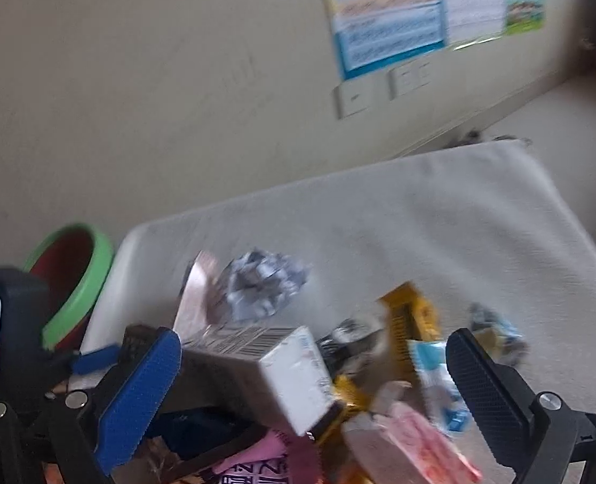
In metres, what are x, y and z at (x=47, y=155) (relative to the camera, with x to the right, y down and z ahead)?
(-0.469, -0.160, 0.466)

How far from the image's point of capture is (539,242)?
257 mm

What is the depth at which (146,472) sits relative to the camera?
0.658 feet

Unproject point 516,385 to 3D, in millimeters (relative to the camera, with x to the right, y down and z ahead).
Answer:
(58, 39, 68)

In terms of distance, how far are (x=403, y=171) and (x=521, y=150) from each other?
0.174m

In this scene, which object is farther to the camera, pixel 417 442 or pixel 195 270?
pixel 195 270

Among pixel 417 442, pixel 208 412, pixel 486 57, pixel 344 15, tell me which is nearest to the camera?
pixel 417 442

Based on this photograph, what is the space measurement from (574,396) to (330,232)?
0.910 feet

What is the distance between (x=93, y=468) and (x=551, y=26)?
188.6 cm

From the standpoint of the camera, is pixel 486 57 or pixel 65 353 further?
pixel 486 57

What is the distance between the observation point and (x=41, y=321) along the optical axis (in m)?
0.140

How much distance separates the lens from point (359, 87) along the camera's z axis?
2.419 ft

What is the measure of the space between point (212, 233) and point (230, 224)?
0.024m

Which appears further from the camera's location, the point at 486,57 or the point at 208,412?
the point at 486,57

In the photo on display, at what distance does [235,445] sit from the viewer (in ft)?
0.568

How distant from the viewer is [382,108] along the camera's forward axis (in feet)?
2.666

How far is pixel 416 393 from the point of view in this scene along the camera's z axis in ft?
0.608

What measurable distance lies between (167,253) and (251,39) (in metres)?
0.448

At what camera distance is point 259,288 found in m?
0.251

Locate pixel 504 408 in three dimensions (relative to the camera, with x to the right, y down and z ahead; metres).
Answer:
(0.052, 0.043, 0.064)

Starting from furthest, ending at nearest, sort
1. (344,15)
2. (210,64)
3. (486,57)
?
(486,57)
(344,15)
(210,64)

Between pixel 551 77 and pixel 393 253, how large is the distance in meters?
1.775

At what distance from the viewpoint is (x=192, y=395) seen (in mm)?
237
